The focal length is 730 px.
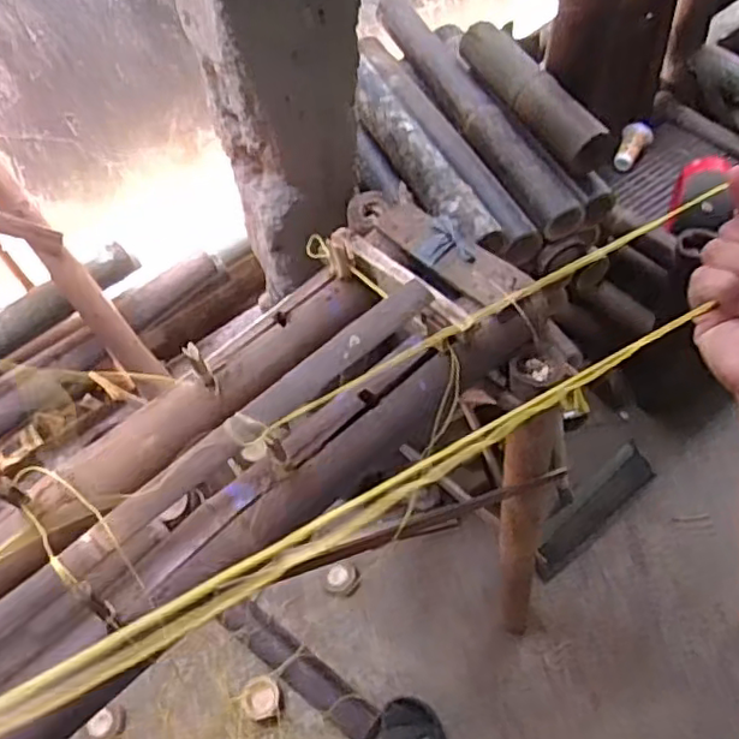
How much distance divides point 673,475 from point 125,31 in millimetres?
1499

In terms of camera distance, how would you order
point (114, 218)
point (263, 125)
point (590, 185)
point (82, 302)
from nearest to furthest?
point (263, 125) → point (590, 185) → point (82, 302) → point (114, 218)

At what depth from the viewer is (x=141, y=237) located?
1.743 meters

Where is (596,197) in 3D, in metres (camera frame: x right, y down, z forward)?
(0.332, -0.251, 1.063)

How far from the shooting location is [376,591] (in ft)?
4.954

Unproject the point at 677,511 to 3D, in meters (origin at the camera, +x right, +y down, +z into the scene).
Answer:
(0.680, 0.313, 1.608)

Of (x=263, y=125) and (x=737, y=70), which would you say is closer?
(x=263, y=125)

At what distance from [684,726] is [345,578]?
0.702 metres

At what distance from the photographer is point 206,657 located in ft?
4.814

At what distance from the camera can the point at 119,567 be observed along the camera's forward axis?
58.7 cm

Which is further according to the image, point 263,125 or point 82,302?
point 82,302

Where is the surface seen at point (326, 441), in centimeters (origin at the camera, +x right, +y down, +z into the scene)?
(-3.9, 6.5, 65.8)

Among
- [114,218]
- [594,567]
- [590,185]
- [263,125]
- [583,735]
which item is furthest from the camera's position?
[114,218]

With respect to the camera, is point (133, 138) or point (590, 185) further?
point (133, 138)

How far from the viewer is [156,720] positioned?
1.431 meters

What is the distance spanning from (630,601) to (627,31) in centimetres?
127.5

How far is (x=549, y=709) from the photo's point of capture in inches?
55.52

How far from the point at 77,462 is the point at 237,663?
949 mm

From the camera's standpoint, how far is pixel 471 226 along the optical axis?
0.977 m

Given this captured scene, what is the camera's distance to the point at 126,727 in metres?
1.417

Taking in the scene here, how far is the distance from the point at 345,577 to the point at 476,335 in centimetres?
95.9

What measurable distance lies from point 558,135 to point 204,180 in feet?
3.269

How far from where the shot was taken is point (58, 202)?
5.218 ft
